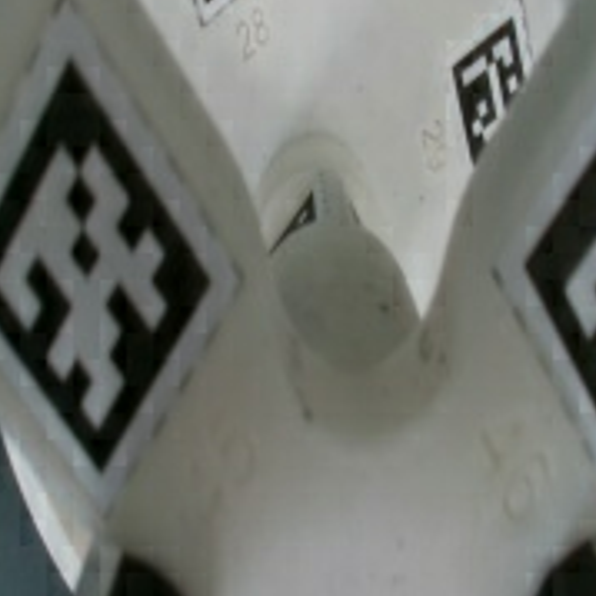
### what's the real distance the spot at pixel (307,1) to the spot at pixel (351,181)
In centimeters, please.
3.3 centimeters

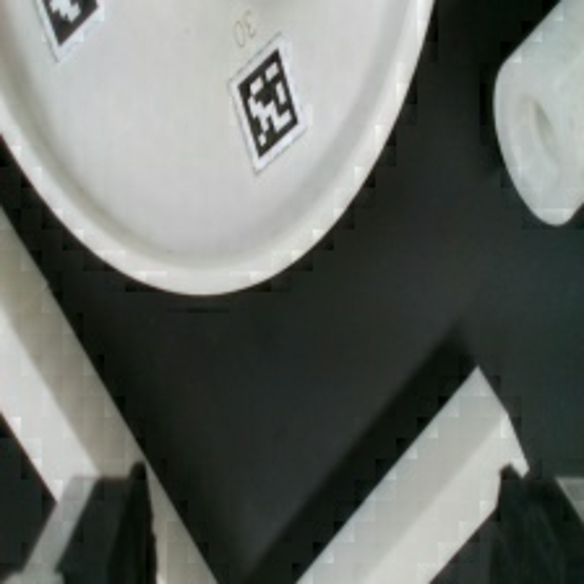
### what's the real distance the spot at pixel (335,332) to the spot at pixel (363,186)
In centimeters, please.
4.3 centimeters

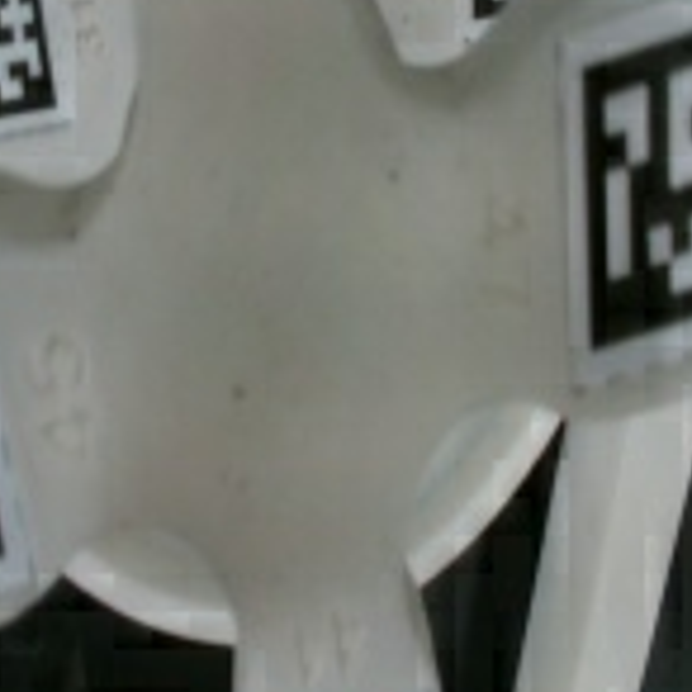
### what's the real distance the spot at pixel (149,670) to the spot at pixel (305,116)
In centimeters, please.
17.6 centimeters

